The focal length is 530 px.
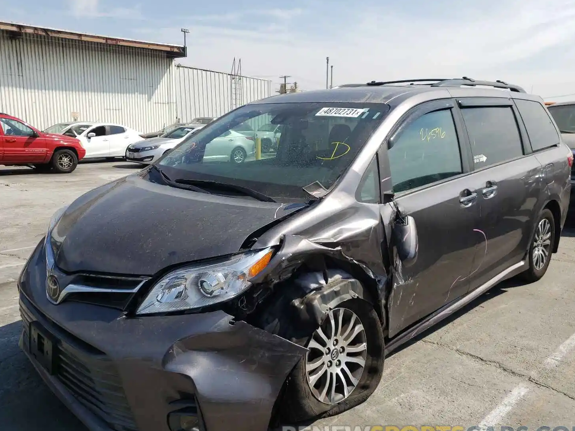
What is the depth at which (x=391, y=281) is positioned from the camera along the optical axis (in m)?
3.02

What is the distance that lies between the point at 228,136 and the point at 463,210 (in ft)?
5.77

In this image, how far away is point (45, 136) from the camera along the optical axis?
595 inches

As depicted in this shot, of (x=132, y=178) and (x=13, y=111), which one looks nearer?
(x=132, y=178)

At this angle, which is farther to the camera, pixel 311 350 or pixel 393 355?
pixel 393 355

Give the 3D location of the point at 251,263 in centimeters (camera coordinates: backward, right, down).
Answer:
(-239, -16, 22)

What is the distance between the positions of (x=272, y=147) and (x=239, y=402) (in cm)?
180

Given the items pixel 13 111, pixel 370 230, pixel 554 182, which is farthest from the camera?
pixel 13 111

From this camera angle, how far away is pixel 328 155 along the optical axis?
3.18 m

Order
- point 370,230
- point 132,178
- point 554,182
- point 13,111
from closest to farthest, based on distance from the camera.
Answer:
point 370,230, point 132,178, point 554,182, point 13,111

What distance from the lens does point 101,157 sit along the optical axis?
19130mm

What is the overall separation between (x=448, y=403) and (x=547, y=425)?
1.73ft

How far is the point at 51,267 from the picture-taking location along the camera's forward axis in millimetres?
2741

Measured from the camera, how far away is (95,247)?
2629mm

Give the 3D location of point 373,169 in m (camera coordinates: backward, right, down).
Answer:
(-3.10, 0.51, -0.27)

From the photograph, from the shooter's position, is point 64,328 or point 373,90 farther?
point 373,90

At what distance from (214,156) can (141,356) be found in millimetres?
1785

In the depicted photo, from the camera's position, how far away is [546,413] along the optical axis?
2999 millimetres

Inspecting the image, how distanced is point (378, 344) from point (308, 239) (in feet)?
2.61

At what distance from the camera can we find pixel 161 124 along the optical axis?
88.1 feet

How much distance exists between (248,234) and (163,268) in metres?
0.42

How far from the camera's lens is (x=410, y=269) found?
3.16 m

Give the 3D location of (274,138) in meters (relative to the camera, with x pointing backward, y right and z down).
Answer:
(-3.59, -0.09, -0.53)
